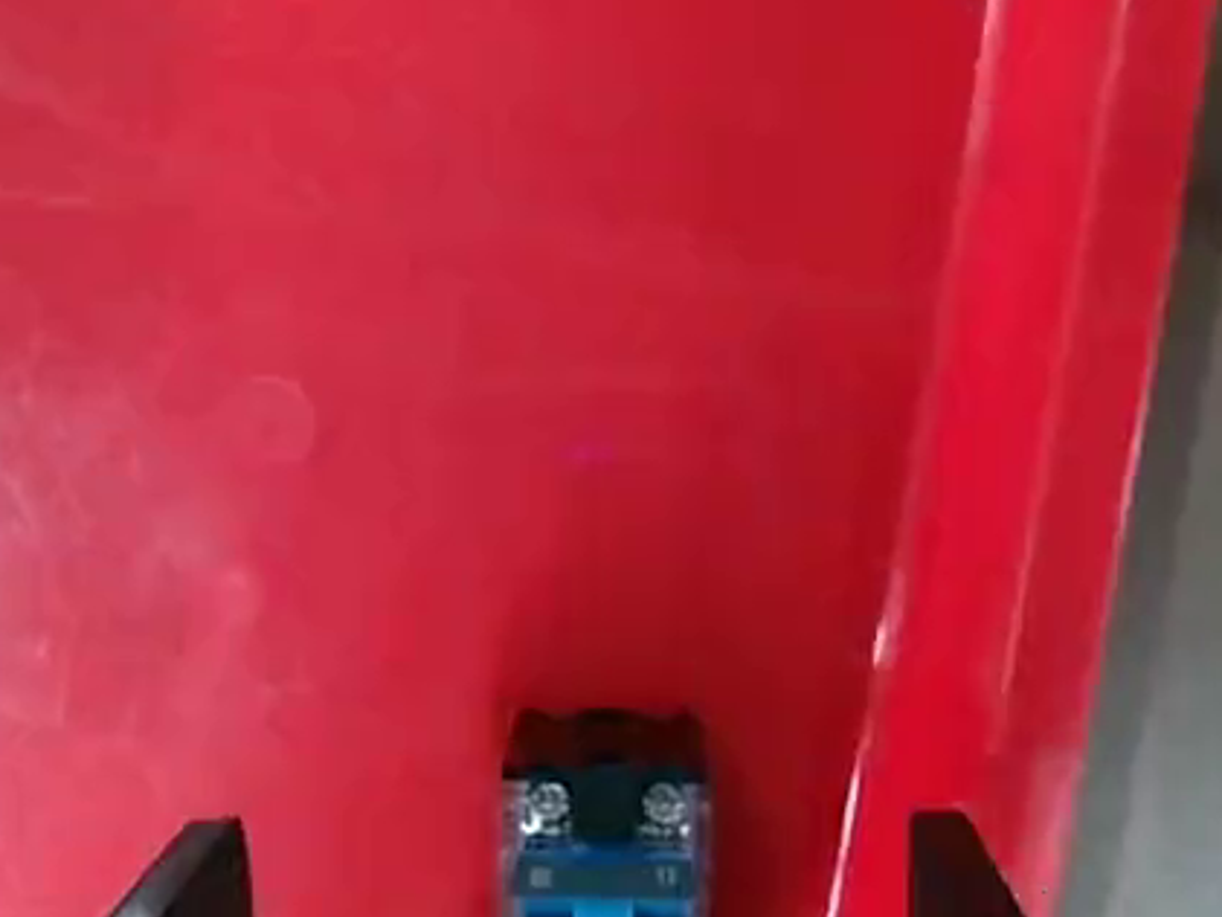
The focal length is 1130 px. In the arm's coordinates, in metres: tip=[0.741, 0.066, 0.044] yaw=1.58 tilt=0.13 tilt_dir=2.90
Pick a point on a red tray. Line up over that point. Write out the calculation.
Red tray: pixel (399, 239)
Where the gripper would land: (589, 828)
Gap right in the image ≈ -0.031 m
Gap up in the image ≈ 0.087 m
Image right, in the arm's axes = (cos(yaw), sin(yaw)) = (cos(1.58), sin(1.58)) = (-0.009, 1.000)
Image up, in the arm's axes = (-sin(yaw), cos(yaw)) = (-1.000, -0.009)
Move = gap right × image right + gap up × image up = -0.031 × (-0.009, 1.000) + 0.087 × (-1.000, -0.009) = (-0.087, -0.032) m
New position = tip + move = (0.741, 0.066) + (-0.087, -0.032) = (0.654, 0.034) m
Distance to move = √((-0.087)² + (-0.032)²) = 0.093 m
Lined up before moving (within 0.02 m)? 0.093 ≥ 0.02, so no
